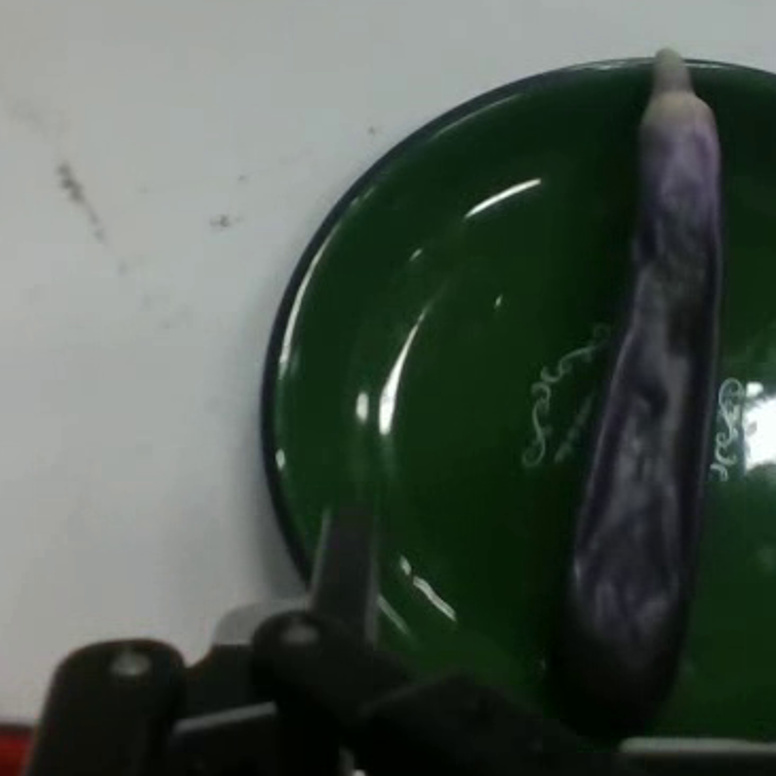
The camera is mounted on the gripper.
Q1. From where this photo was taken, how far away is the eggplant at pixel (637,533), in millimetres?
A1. 341

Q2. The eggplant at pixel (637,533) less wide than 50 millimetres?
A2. Yes

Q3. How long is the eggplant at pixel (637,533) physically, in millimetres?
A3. 184

